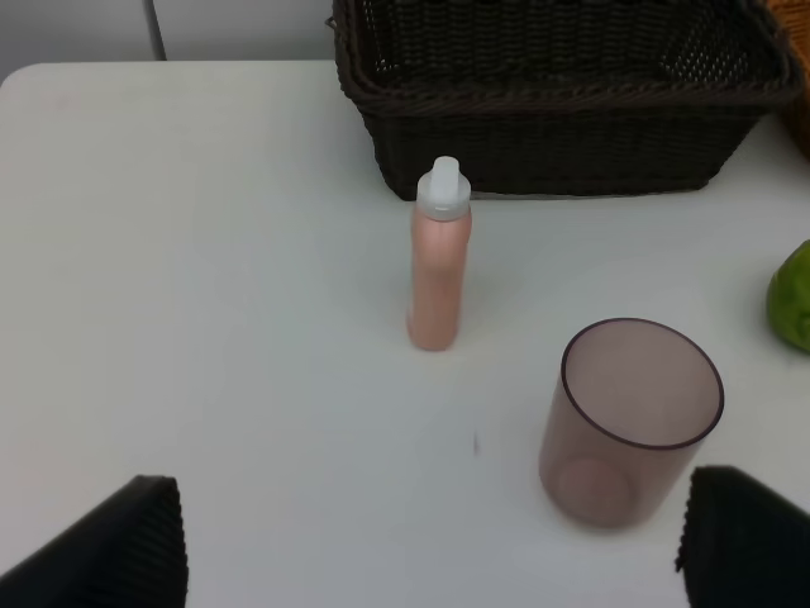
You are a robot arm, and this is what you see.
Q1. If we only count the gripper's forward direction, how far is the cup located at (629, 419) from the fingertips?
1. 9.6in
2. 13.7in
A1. 1

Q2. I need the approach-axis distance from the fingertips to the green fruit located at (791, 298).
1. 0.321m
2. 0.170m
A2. 1

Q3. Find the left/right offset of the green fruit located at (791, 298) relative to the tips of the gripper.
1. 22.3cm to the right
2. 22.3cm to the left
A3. 1

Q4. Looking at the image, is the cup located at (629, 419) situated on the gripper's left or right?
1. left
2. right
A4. 2

